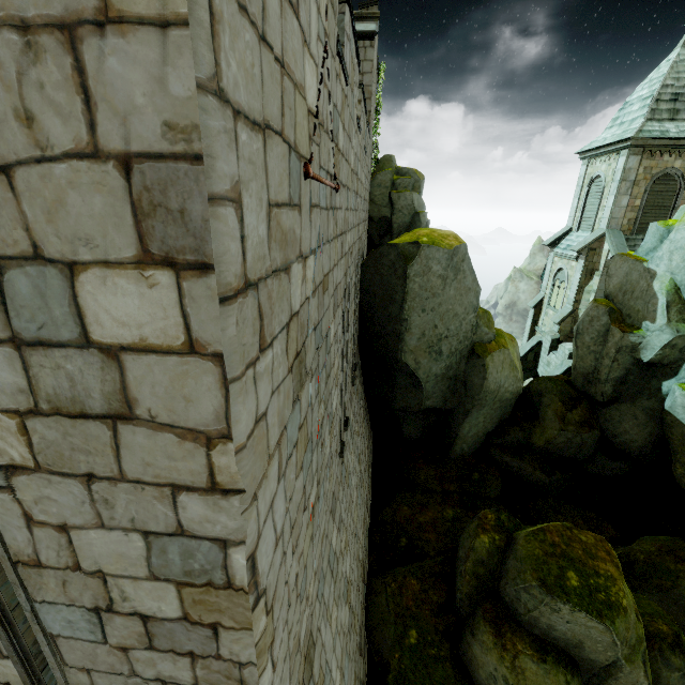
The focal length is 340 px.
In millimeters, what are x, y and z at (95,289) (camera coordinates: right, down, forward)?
(-975, -209, 1354)

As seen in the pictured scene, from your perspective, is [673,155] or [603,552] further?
[673,155]

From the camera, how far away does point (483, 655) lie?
6875 mm

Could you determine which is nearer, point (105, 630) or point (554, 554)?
point (105, 630)

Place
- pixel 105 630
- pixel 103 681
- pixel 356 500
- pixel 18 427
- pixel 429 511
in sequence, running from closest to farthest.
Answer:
pixel 18 427, pixel 105 630, pixel 103 681, pixel 356 500, pixel 429 511

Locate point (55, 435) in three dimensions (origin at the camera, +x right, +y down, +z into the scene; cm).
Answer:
(-139, 45, 165)

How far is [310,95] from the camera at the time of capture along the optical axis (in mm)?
2555

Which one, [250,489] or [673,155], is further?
[673,155]

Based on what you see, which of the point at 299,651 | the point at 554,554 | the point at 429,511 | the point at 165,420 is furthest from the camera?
the point at 429,511

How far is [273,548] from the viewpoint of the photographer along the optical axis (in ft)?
7.47

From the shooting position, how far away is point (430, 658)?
7383 mm

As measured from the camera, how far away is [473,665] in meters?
7.06

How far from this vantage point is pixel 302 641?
3836mm

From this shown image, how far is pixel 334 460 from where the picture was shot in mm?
6402

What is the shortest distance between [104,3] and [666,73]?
2955 cm

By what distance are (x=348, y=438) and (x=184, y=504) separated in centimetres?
734

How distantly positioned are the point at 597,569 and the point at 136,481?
8.86m

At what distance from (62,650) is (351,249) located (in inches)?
264

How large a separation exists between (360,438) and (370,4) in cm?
1455

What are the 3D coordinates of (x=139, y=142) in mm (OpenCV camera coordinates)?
(-675, -665, 1141)

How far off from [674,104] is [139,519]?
97.4ft

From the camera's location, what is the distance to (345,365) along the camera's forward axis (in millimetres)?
7531

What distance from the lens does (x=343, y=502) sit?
23.9 ft
